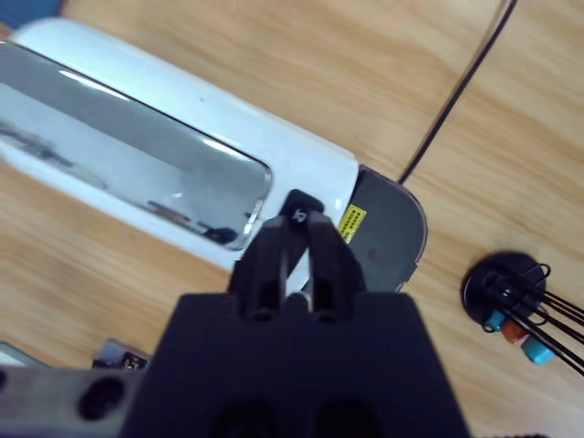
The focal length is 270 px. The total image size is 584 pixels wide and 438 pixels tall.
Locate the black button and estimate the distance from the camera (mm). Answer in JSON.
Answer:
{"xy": [300, 203], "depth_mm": 135}

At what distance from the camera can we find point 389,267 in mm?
197

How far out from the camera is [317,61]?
317 mm

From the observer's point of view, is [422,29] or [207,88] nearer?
[207,88]

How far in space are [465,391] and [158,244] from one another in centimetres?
50.5

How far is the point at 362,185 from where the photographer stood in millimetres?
183

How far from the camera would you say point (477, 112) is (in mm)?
322

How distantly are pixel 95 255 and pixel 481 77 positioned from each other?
55.3 centimetres

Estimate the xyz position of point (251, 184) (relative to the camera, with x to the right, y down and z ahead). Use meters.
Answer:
(-0.024, -0.023, 0.135)

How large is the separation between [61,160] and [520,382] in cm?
59.2

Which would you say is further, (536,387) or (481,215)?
(536,387)

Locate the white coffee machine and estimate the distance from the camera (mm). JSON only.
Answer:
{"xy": [138, 155], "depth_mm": 135}

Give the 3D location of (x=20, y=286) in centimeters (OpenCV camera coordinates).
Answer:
(-42.6, 8.4, 40.1)

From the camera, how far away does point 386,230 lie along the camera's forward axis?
190 mm

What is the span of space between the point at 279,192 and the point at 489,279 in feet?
1.16

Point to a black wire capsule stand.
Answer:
(511, 292)

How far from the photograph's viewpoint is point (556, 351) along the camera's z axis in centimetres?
26.4

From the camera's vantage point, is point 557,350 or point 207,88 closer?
point 207,88

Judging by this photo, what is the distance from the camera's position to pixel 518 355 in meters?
0.39

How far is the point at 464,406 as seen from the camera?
1.355 feet
